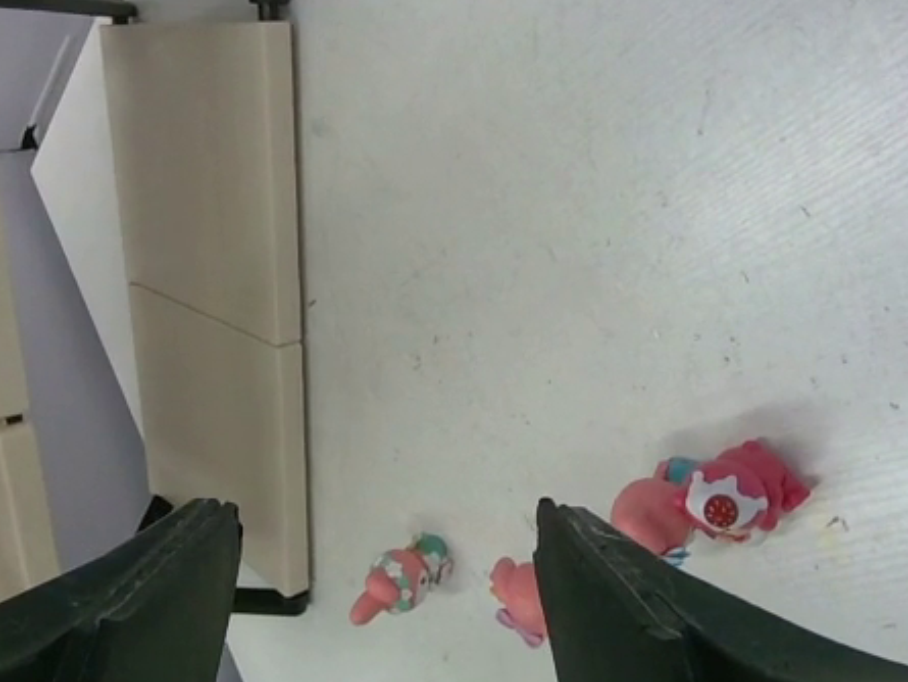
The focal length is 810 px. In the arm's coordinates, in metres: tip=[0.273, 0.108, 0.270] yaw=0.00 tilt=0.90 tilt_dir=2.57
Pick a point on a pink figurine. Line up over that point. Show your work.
Pink figurine: at (521, 615)
Going straight down, the gripper lands at: (864, 209)
Offset right in the picture ~ -0.099 m
Offset up in the picture ~ -0.235 m
Picture right, in the arm's axes = (cos(yaw), sin(yaw)) = (cos(0.00), sin(0.00)) = (1.000, 0.000)
Picture up, in the arm's axes = (-sin(yaw), cos(yaw)) = (0.000, 1.000)
Move = offset right * picture right + offset up * picture up = -0.099 * (1.000, 0.000) + (-0.235) * (0.000, 1.000) = (-0.099, -0.235) m
New position = tip + move = (0.273, 0.108) + (-0.099, -0.235) = (0.174, -0.127) m
Distance to move = sqrt((-0.099)**2 + (-0.235)**2) = 0.255 m
Lined up before the move (within 0.02 m)? 0.255 >= 0.02, so no
